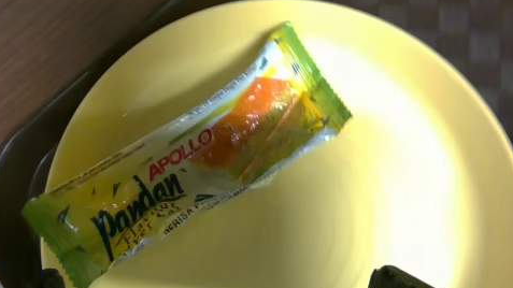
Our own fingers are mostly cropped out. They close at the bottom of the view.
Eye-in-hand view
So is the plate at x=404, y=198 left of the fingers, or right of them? right
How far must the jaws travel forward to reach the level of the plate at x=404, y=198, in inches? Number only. 2.1
